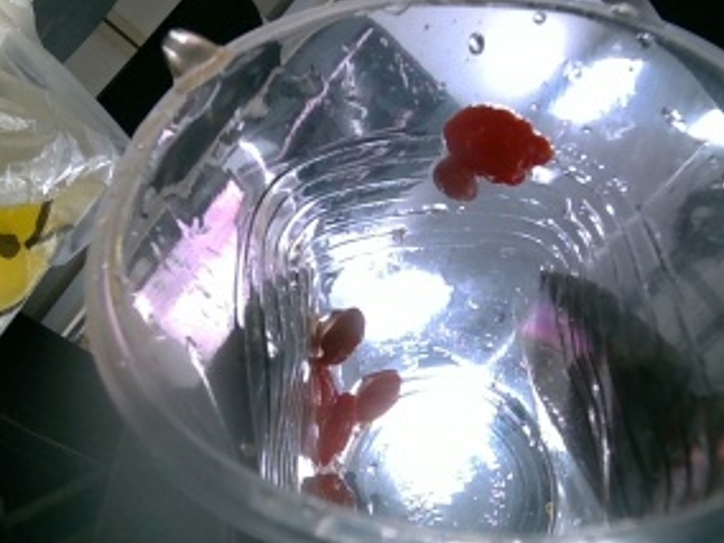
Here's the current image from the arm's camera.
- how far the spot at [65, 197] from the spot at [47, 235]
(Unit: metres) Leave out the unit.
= 0.022
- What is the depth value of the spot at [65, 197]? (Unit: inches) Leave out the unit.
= 10.0
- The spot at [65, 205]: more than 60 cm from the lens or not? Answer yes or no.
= No.
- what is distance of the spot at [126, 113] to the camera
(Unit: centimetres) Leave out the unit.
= 95.1
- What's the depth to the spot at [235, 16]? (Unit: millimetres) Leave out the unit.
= 957
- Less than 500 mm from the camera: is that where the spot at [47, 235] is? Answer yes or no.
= Yes.
